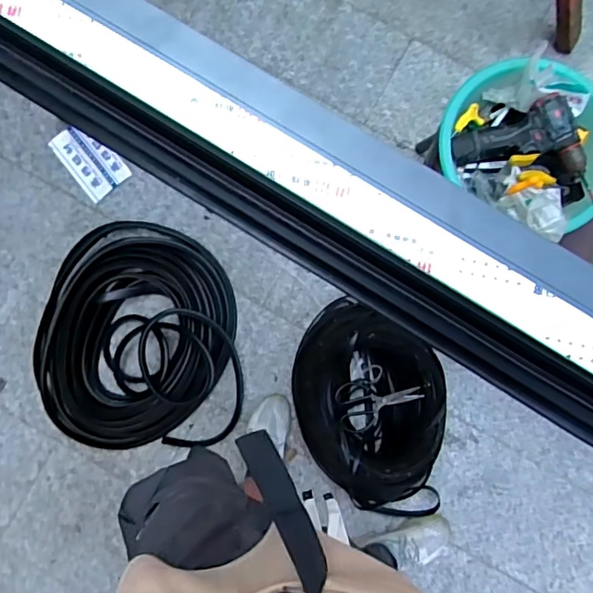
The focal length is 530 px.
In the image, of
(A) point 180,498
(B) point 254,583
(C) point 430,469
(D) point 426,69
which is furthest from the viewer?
(D) point 426,69

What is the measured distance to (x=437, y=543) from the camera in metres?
1.349

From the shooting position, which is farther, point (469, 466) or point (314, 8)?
point (314, 8)

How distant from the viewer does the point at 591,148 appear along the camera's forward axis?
0.949 metres

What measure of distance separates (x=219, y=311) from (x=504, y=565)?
3.328 ft

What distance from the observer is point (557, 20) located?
1.442 m

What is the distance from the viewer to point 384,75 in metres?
1.516

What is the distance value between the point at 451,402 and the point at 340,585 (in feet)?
3.519

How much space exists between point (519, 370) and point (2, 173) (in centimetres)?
157.2

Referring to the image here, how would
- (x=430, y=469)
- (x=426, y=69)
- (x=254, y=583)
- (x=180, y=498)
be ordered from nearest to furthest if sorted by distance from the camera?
(x=254, y=583) < (x=180, y=498) < (x=430, y=469) < (x=426, y=69)

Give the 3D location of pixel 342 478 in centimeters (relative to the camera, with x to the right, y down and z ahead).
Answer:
(11.1, 43.5, 125.7)

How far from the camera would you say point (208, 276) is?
140.6 cm

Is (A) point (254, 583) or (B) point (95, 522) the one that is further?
(B) point (95, 522)

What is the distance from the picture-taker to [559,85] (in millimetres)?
930

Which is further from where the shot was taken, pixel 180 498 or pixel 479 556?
pixel 479 556

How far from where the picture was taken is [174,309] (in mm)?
1378

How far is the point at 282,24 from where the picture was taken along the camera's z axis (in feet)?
5.026

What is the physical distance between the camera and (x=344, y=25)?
5.004 ft

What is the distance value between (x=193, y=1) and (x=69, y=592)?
5.436 feet

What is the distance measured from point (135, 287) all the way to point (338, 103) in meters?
0.771

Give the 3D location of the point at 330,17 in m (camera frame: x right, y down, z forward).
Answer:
(0.102, -0.819, 1.531)

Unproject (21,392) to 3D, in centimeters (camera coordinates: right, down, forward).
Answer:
(-73.6, 25.8, 143.4)

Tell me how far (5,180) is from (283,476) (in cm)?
140.0
